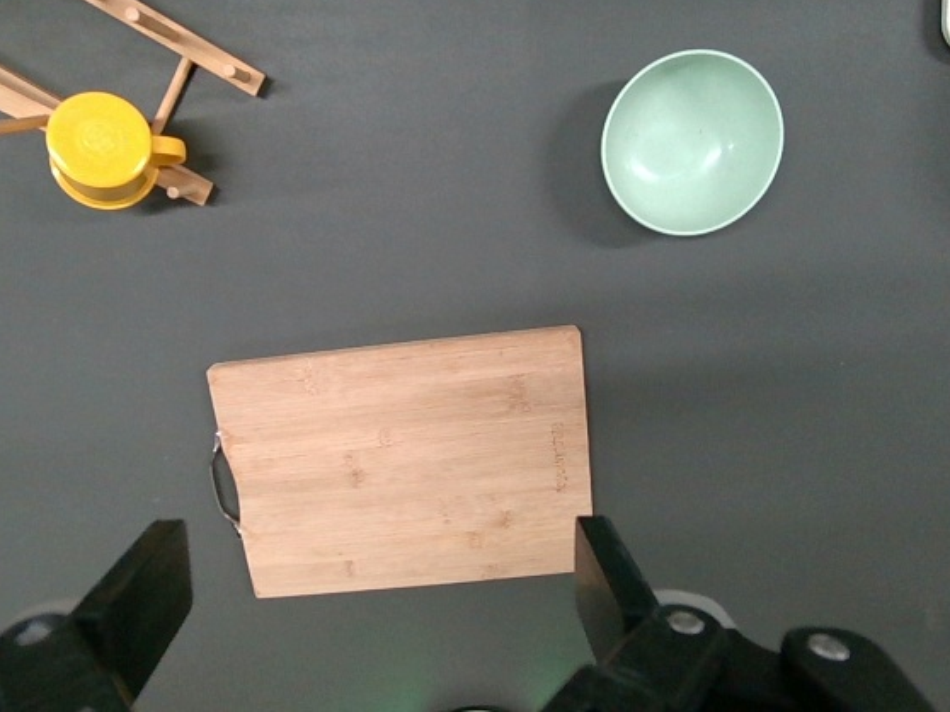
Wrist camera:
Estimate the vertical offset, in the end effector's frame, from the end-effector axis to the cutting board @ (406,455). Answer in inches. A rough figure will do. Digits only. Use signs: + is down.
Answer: 4
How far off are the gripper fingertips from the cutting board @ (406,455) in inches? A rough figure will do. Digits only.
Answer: 17
